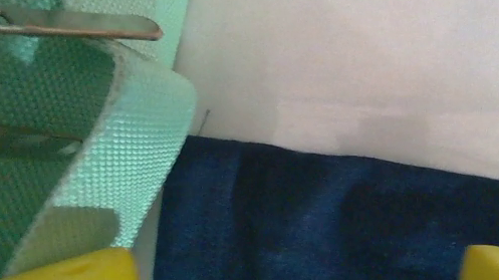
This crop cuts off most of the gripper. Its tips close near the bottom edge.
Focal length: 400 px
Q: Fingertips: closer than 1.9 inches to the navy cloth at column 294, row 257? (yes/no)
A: Yes
